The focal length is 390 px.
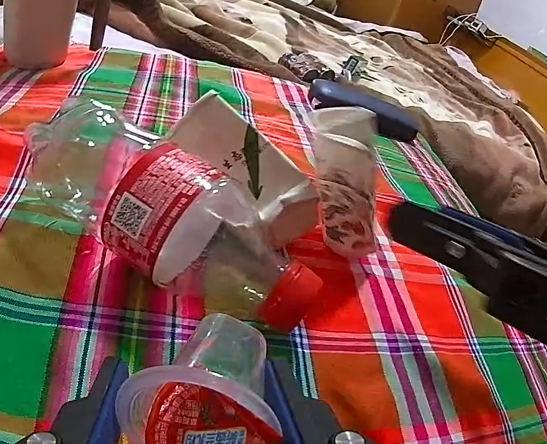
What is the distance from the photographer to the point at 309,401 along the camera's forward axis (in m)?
0.09

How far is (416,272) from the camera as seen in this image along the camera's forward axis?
265 millimetres

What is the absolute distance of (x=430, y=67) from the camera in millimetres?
1593

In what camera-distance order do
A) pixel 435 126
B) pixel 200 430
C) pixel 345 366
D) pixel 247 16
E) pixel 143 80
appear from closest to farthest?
1. pixel 200 430
2. pixel 345 366
3. pixel 143 80
4. pixel 435 126
5. pixel 247 16

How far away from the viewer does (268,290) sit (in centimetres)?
15.8

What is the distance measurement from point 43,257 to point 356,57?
892 millimetres

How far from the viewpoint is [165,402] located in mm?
84

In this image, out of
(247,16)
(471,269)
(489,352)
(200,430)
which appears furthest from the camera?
(247,16)

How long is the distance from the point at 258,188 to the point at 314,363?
9.5cm

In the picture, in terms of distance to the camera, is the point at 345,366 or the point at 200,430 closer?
the point at 200,430

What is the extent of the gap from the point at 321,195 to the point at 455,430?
15.0 cm

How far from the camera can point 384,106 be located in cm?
47.5

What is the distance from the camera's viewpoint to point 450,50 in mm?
1822

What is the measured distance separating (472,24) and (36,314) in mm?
2391

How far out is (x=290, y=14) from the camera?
1.46m

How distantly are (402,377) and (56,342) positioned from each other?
0.17 m

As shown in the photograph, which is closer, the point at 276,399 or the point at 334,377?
the point at 276,399

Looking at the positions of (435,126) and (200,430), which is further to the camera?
(435,126)

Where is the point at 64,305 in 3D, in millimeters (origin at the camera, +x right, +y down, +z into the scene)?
(-91, 36, 152)

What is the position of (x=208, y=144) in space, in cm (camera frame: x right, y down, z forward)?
(-3.4, -4.3, 21.0)

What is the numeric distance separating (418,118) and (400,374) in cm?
68.9

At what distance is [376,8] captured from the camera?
212.4cm

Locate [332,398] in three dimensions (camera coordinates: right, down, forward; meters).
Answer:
(0.030, 0.079, 0.166)
